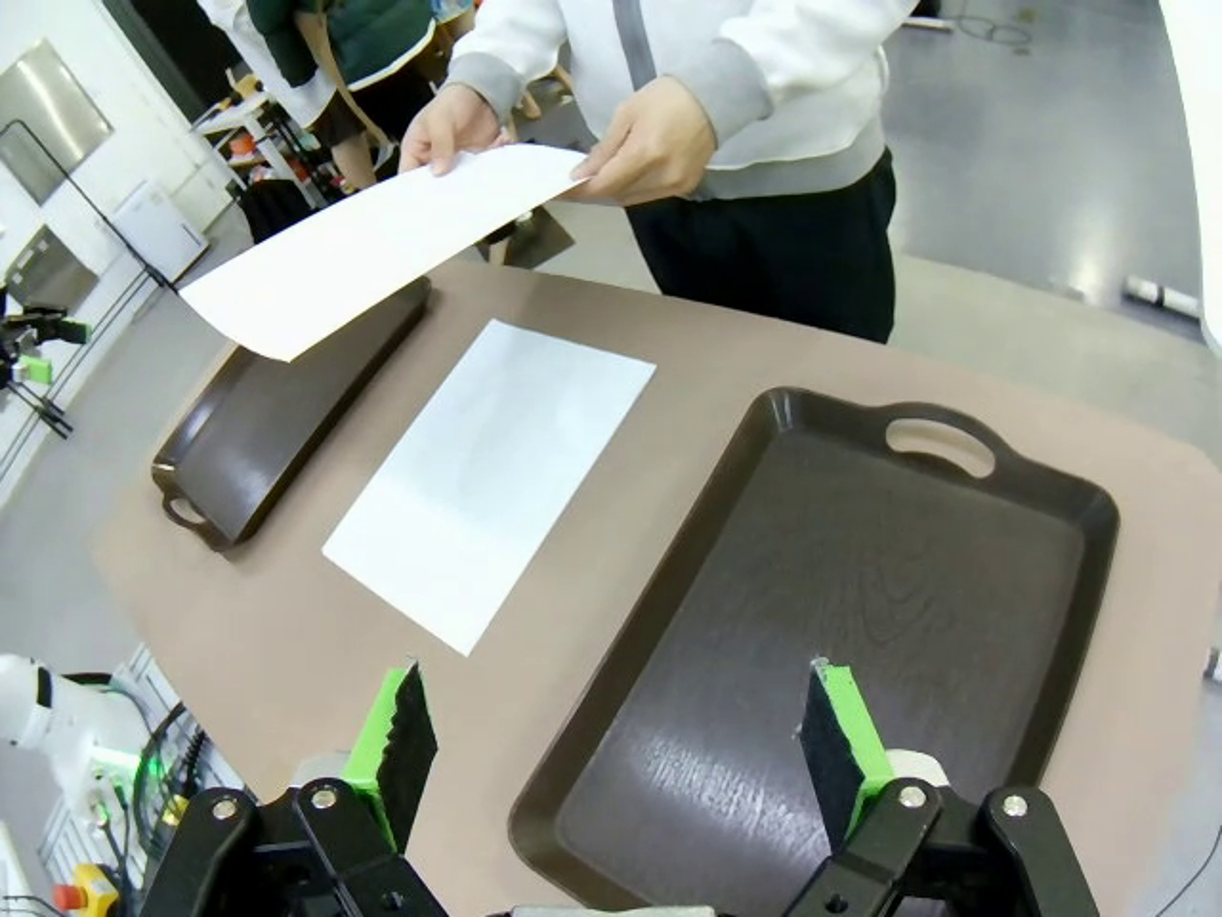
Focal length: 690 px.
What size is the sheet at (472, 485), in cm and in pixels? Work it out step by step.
Real span ≈ 29.4 cm
Opposite edges: (393, 605), (568, 343)
Span in the image = √((568 - 393)² + (605 - 343)²) = 315 px
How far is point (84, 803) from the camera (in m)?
0.640
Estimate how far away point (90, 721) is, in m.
0.661
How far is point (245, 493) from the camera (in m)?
0.706
